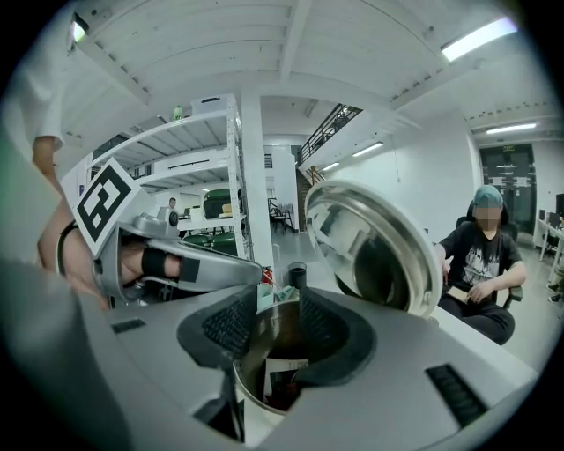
is the camera less than 300 centimeters away from the point at <279, 128>
=> nope
Range to the point at <265, 127>?
=> 621 centimeters
Under 200 centimeters from the camera, the point at <232, 189>?
=> yep
how far the point at <304, 231> from the point at <265, 127>
=> 612 centimeters
What distance separates the point at <304, 231> from the camera?
=> 365 centimeters
Which has the larger depth value, the point at <366, 120> or the point at <300, 140>?
=> the point at <300, 140>
Work out how far the point at <279, 128> is from the point at <366, 120>.
=> 529 centimeters
How far away from the viewer does the point at <304, 256> sit?
=> 225 centimeters
